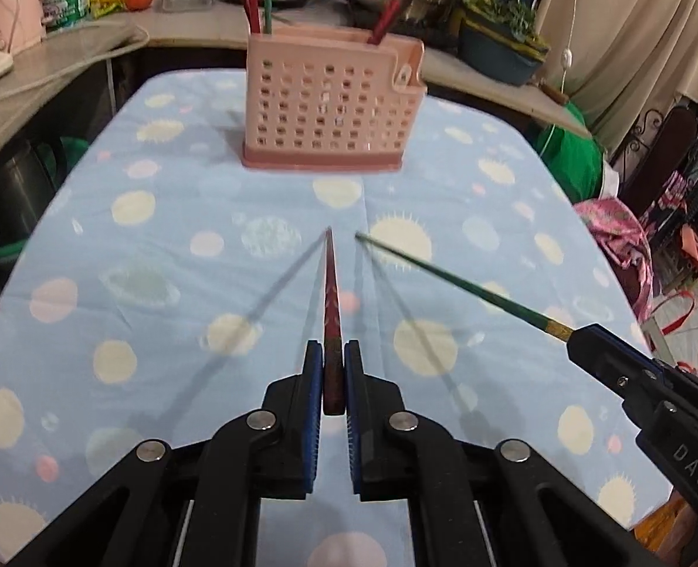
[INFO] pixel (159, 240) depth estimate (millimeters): 279
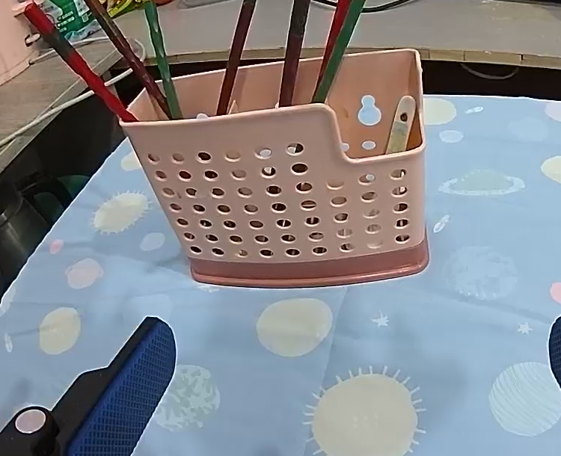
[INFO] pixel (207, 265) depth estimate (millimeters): 358
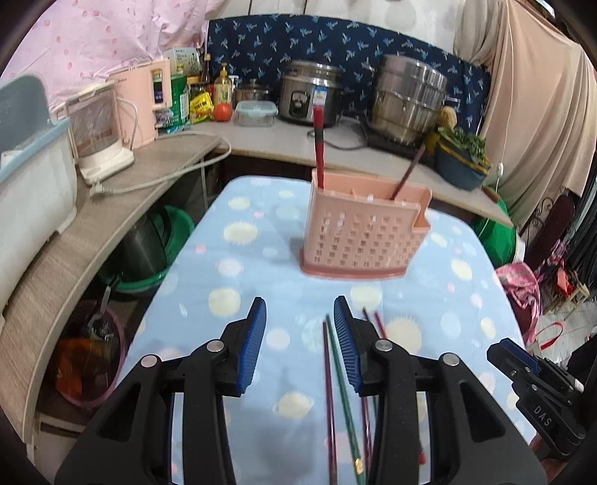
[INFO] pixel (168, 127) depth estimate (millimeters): 607
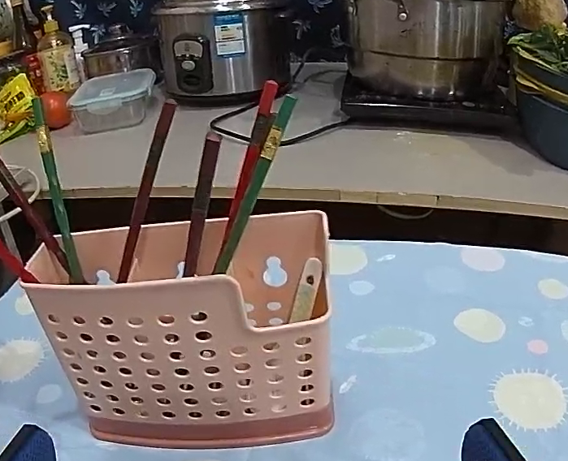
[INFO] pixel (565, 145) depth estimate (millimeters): 620
